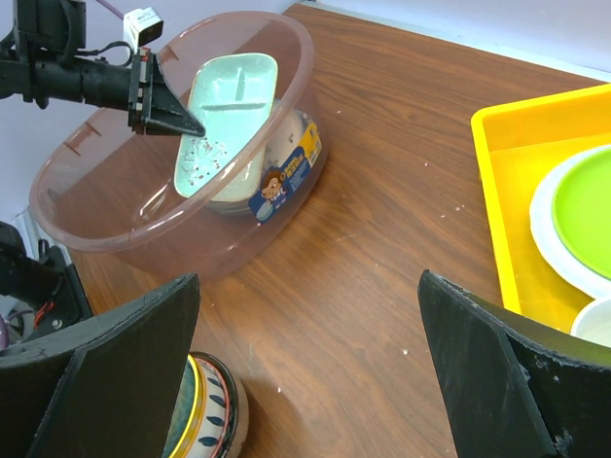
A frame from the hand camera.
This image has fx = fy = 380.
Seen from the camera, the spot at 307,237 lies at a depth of 50.6 centimeters.
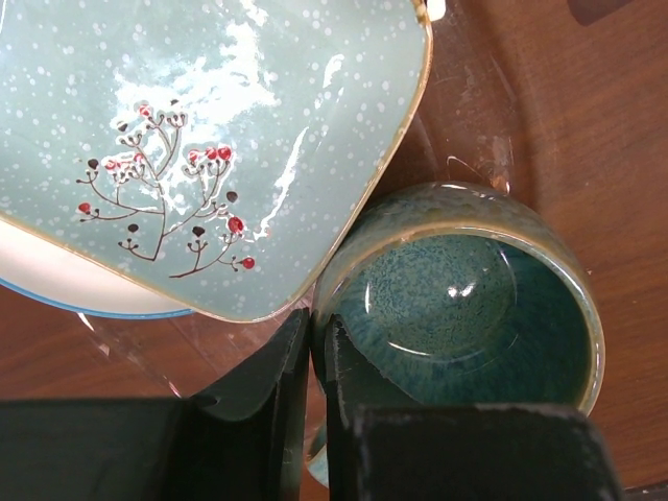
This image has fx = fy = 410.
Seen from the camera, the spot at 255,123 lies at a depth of 14.6 centimeters.
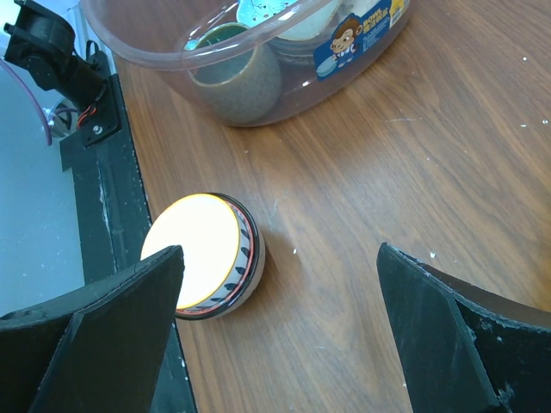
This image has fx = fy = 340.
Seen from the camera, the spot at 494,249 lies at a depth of 31.5 centimeters.
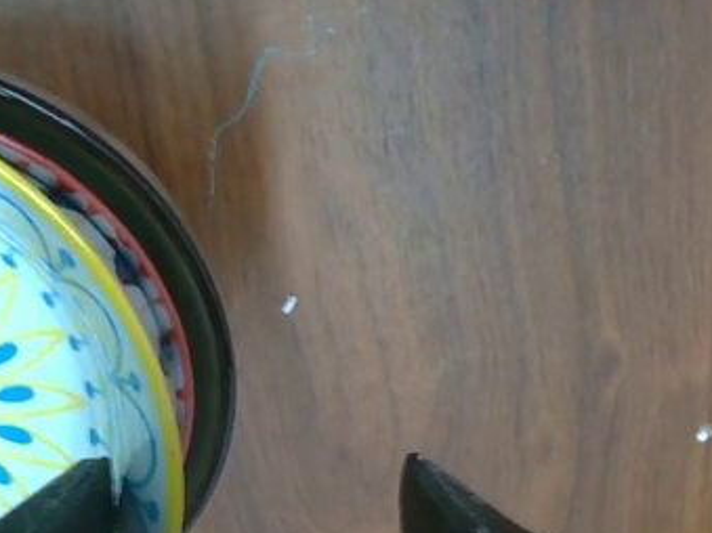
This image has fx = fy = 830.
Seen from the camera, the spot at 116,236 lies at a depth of 14.5 centimeters.
